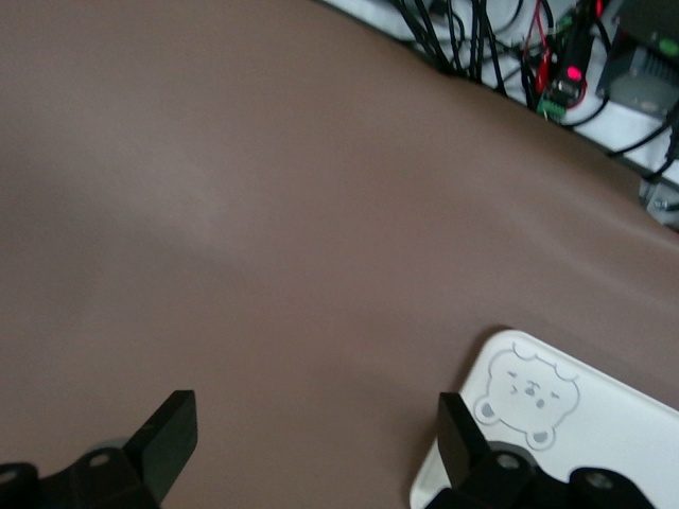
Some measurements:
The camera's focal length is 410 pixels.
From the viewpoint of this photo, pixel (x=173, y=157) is 41 cm away.
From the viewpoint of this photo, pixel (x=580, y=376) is 43 cm away.
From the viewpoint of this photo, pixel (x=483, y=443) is 12 cm away.
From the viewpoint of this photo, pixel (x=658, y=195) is 43 cm away.
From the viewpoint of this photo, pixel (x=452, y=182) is 43 cm away.
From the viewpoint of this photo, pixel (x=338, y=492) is 42 cm away.
